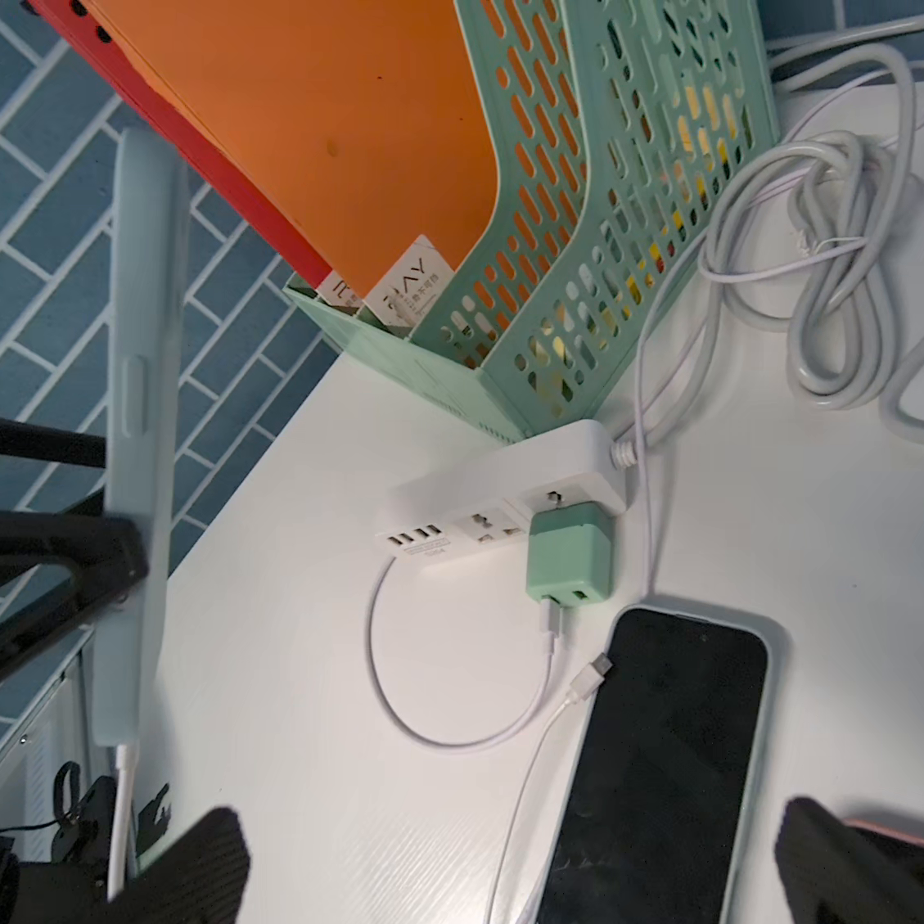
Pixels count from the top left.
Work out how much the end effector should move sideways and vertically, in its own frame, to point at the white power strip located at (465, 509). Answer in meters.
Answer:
0.018 to the left and 0.055 down
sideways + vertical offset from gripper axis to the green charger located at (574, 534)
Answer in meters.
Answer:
0.040 to the right and 0.052 down
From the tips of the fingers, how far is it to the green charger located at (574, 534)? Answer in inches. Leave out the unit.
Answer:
7.8
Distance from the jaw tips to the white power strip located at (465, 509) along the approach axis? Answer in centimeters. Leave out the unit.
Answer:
21.8
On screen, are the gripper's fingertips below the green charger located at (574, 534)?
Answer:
yes
